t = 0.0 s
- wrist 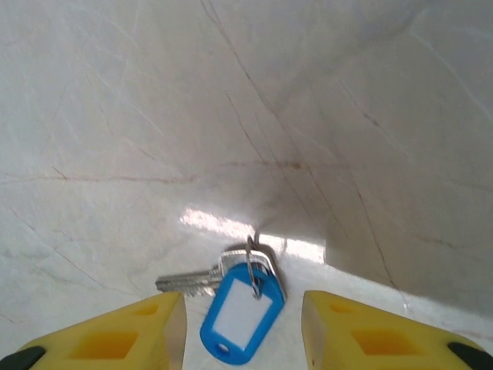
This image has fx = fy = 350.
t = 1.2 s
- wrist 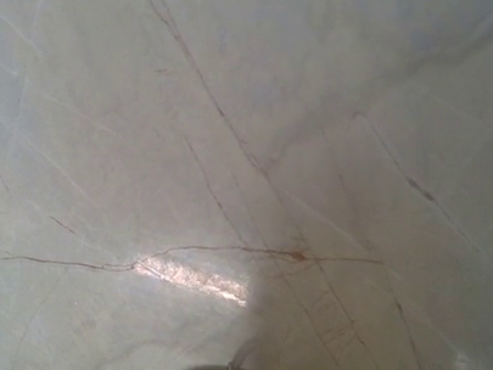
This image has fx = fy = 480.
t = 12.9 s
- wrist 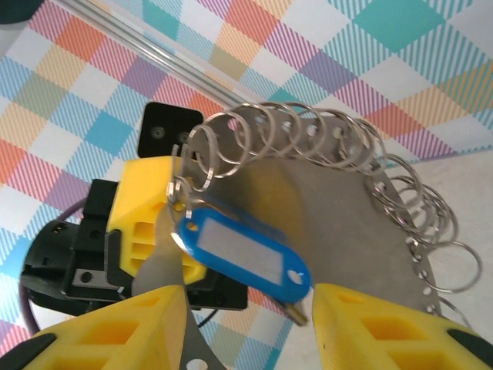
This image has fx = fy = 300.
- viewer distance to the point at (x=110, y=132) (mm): 759
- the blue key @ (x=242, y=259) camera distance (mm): 96
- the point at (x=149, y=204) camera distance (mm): 114
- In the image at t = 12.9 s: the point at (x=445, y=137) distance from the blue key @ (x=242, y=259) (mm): 643
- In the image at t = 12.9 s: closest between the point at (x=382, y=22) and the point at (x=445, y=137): point at (x=382, y=22)
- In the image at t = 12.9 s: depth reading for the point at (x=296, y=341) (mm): 741
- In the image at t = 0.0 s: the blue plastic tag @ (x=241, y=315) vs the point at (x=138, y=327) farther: blue plastic tag @ (x=241, y=315)
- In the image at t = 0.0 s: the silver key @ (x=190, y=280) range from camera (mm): 129
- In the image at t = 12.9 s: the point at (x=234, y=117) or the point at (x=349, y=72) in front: point at (x=234, y=117)
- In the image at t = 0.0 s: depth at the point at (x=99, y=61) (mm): 112
